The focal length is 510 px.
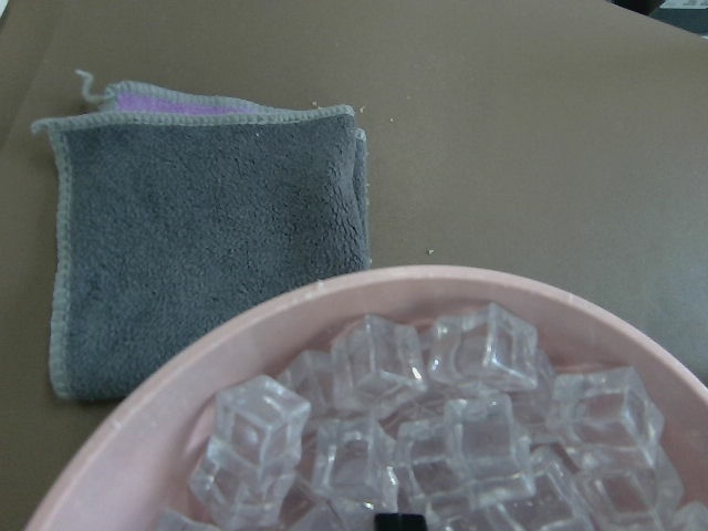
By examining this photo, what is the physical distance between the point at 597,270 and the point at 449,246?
0.079 meters

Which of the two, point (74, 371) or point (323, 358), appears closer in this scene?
point (323, 358)

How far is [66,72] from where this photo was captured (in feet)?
0.752

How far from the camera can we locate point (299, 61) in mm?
254

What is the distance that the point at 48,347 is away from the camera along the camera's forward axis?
198mm

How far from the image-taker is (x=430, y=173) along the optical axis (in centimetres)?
25.3

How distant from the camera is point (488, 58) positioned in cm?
27.8

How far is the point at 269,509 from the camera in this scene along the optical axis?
0.153 meters

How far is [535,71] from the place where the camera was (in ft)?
0.926

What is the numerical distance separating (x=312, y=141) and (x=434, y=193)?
64mm

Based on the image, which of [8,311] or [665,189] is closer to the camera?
[8,311]

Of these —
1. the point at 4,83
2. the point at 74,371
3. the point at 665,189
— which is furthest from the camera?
the point at 665,189

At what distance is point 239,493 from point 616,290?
0.203m

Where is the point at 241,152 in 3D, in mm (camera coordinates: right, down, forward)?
(-50, -49, 225)

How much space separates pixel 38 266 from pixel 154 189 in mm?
55

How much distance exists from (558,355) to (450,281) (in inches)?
1.69

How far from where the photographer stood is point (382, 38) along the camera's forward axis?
0.879 feet

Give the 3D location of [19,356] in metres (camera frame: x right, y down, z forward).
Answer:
(-0.129, 0.036, 0.196)

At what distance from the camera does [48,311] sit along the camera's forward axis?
202 mm

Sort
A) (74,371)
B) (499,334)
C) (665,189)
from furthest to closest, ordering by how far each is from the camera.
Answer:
1. (665,189)
2. (74,371)
3. (499,334)

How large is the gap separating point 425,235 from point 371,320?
102 millimetres

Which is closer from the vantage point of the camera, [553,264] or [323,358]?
[323,358]

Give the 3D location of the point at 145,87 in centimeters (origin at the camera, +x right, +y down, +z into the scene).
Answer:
(-9.1, -7.7, 22.3)
